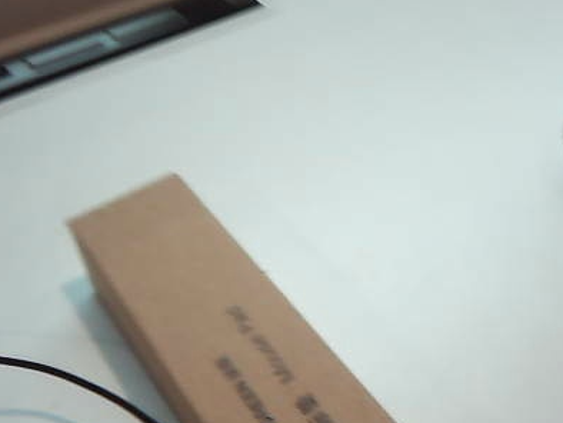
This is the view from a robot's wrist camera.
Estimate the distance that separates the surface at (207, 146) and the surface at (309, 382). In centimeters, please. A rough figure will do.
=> about 26 cm
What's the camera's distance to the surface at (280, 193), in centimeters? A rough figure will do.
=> about 46 cm
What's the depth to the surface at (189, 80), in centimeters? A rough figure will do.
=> about 56 cm
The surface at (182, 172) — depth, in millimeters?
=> about 476 mm
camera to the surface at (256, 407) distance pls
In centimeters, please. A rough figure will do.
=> about 27 cm
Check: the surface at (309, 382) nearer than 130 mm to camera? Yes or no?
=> no
